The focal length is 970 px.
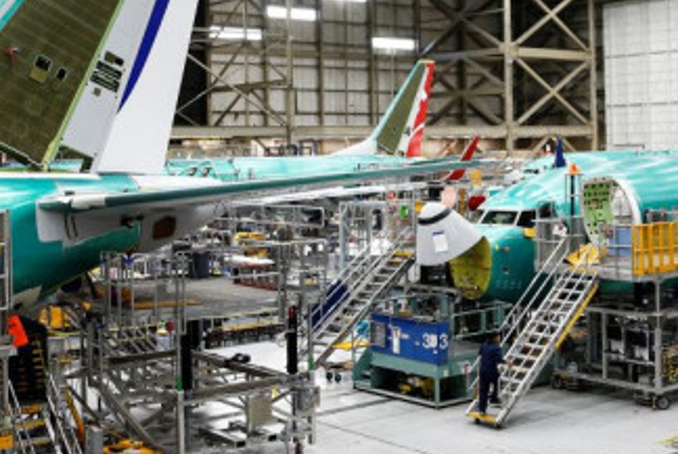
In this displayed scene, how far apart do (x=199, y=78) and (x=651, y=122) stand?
3220 cm

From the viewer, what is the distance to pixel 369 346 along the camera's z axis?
81.7 feet

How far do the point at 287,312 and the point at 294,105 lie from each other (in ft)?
140

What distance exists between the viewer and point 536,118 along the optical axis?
76.8 metres

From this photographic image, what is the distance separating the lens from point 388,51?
71967mm

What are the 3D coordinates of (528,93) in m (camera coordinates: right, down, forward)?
(15.24, -10.76, 76.46)

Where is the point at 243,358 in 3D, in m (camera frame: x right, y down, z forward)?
(-1.98, 2.75, 20.69)

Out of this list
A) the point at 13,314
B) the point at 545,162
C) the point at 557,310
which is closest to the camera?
the point at 13,314

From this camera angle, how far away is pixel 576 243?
23.6m

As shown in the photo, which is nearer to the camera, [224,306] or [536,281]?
[224,306]

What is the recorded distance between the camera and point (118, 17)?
1606cm

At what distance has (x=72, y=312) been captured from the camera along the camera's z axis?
20.1 meters

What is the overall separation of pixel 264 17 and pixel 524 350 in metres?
39.8

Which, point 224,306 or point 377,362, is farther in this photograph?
point 377,362

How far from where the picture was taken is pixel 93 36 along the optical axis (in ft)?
52.1

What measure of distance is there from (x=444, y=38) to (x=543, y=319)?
55642 millimetres

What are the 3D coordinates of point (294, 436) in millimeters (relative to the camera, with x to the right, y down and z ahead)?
(-865, 4128, 19529)

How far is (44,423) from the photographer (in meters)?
16.9

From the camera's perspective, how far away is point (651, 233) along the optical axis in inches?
863

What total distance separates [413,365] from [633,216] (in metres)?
6.82

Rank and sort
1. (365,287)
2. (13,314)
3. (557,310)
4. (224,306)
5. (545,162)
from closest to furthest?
(13,314) < (224,306) < (557,310) < (365,287) < (545,162)

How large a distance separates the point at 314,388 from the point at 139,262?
6.90 metres
